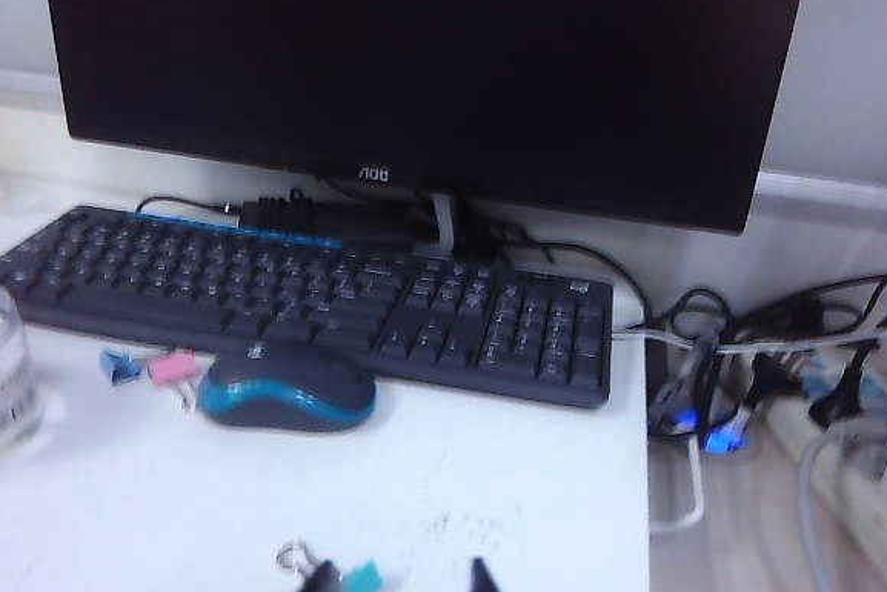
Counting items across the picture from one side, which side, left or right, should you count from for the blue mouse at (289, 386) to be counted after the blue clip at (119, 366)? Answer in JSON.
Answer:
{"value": "left"}
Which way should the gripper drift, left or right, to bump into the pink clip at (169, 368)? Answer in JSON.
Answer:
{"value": "left"}
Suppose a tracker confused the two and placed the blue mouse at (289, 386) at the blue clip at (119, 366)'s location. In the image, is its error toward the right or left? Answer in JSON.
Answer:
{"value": "left"}
